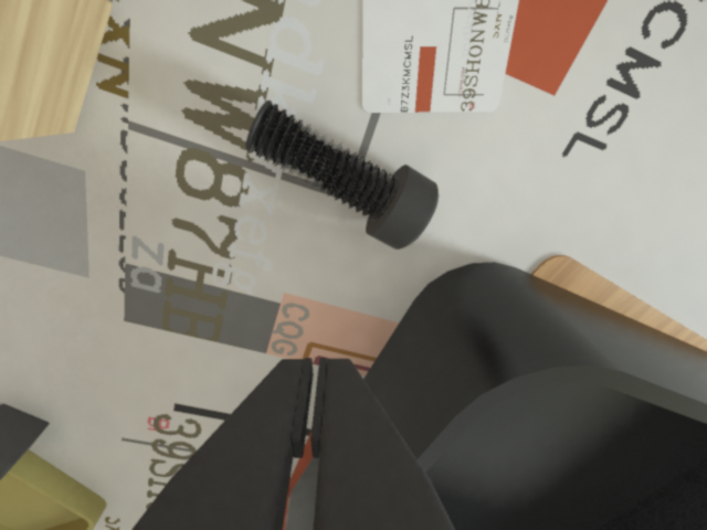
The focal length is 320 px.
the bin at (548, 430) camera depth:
21.4 cm
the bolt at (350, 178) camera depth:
11.6 cm
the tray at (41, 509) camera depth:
24.3 cm
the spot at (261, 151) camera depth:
11.3 cm
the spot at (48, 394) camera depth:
19.1 cm
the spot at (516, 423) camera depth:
20.9 cm
